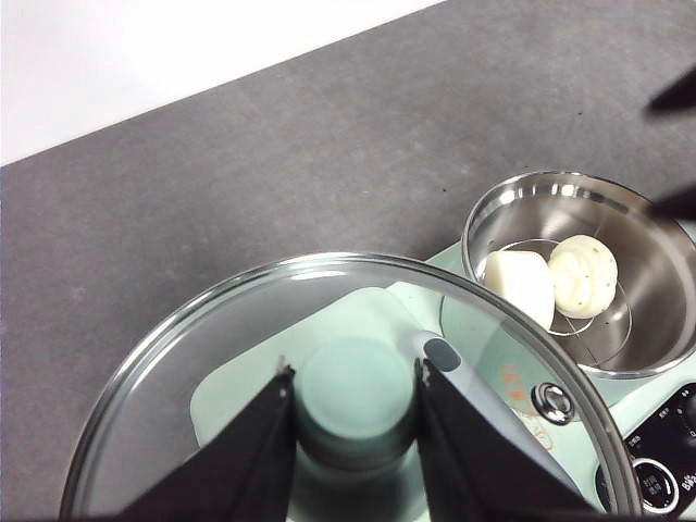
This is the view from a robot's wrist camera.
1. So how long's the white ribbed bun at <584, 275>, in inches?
2.4 in.
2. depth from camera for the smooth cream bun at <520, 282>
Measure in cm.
It's 33.8 cm away.
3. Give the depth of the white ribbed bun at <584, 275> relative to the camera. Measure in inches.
Looks like 13.5 in.
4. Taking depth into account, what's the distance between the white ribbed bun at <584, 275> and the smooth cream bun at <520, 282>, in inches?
I'd say 1.9 in.
